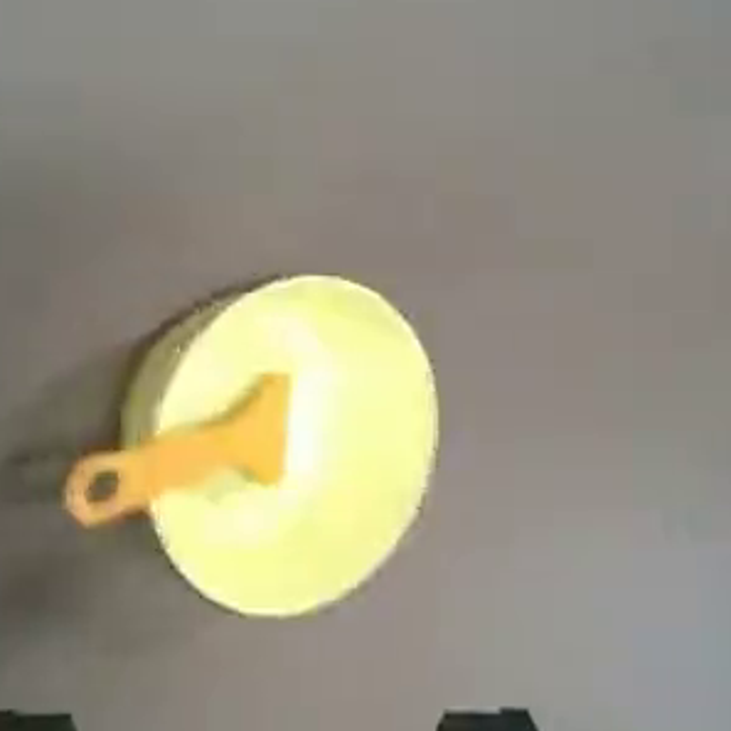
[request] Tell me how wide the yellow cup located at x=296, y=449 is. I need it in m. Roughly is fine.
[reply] 0.12 meters.
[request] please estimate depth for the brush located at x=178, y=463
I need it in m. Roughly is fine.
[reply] 0.30 meters.
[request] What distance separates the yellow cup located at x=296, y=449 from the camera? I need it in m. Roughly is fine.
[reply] 0.37 meters.
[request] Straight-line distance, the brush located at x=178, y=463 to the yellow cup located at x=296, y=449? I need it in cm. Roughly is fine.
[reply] 8 centimeters.
